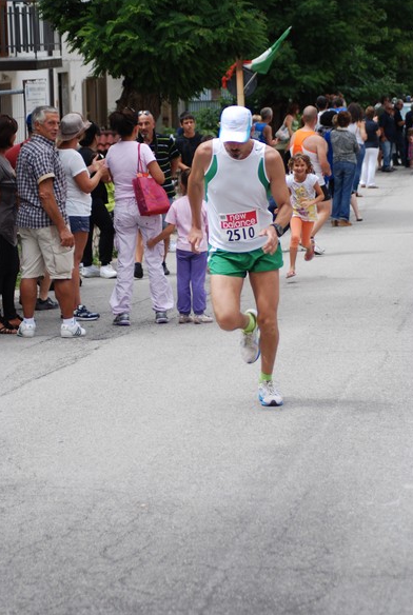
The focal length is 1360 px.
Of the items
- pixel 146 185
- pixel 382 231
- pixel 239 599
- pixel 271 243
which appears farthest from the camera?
pixel 382 231

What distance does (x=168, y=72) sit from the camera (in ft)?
67.0

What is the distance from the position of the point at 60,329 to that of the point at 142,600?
21.8 ft

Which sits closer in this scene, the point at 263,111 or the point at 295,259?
the point at 295,259

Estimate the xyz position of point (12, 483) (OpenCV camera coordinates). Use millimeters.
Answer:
(-931, 845, 6513)

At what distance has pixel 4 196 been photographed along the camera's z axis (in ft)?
36.9

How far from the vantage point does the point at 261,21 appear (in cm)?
2127

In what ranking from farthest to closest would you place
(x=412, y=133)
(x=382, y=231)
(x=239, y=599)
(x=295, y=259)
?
1. (x=412, y=133)
2. (x=382, y=231)
3. (x=295, y=259)
4. (x=239, y=599)

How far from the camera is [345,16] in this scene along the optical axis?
105ft

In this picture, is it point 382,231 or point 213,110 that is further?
point 213,110

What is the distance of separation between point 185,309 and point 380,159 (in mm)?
24561

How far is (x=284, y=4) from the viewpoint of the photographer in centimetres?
3111

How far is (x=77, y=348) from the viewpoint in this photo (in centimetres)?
1053

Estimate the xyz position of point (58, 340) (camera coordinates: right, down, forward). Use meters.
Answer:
(-1.19, 0.27, 10.92)

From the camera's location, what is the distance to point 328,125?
2100 centimetres

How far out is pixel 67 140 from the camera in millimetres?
11354

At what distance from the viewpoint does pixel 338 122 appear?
793 inches

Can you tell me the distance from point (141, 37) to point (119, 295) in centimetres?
938

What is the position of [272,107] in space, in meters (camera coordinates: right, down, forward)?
(1.62, -4.91, 33.47)

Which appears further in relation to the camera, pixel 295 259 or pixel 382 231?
pixel 382 231

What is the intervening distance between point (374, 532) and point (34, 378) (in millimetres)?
4165

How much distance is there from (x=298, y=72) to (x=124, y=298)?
68.0 ft

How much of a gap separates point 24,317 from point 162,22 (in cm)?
998
